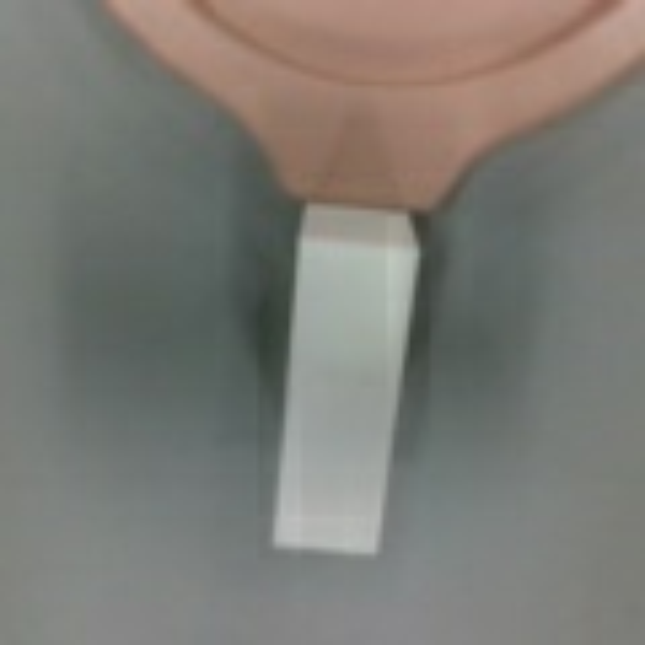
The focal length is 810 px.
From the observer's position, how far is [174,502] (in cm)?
19.3

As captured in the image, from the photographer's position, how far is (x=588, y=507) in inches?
7.55

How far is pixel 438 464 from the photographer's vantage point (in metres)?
0.19

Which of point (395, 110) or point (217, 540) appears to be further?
point (217, 540)

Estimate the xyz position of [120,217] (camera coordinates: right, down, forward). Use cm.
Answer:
(-4.7, -2.7, 17.0)

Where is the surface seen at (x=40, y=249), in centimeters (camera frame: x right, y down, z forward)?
(-6.5, -2.1, 17.3)

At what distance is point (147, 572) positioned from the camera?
199 mm

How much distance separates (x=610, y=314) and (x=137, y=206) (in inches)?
4.04

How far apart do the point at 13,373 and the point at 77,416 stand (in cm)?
1.7

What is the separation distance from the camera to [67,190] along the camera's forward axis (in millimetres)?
168

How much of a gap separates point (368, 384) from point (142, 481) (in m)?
0.08

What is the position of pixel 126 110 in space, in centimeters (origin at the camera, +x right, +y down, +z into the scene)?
(-4.4, -4.7, 16.3)

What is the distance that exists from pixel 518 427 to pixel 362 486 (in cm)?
5.5

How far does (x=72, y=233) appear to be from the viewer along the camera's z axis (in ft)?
0.56

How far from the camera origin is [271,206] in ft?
0.55

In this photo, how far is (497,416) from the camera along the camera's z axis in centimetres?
18.5

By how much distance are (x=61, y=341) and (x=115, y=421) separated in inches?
0.86

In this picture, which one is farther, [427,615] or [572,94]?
[427,615]

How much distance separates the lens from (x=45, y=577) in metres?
0.20

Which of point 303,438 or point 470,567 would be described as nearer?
point 303,438

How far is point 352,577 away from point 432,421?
0.04 metres
